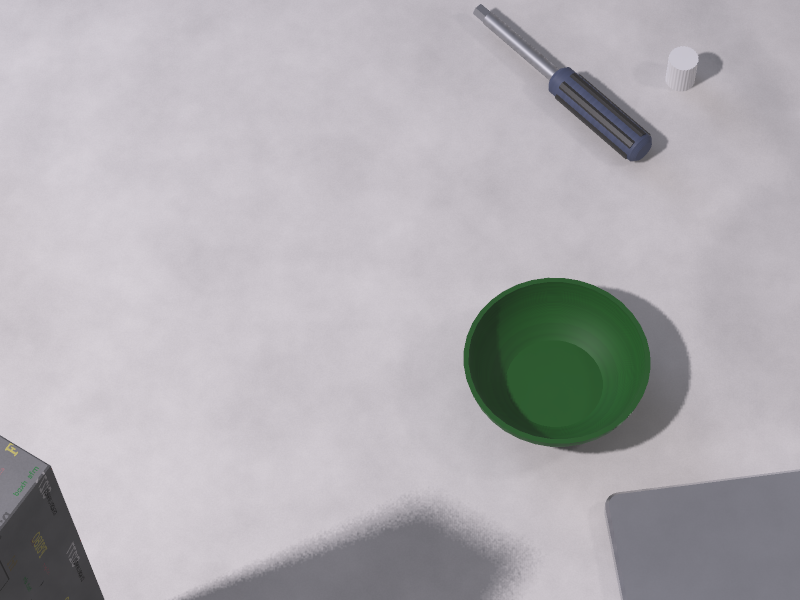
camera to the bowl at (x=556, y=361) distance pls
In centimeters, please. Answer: 124 cm.
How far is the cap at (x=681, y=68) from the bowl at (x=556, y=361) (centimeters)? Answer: 22 cm.
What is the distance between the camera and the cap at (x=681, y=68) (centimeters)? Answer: 132 cm.
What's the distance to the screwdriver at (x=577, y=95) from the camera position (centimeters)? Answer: 132 cm.
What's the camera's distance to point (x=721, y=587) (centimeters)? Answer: 116 cm.
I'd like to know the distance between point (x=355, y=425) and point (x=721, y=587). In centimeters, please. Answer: 24 cm.
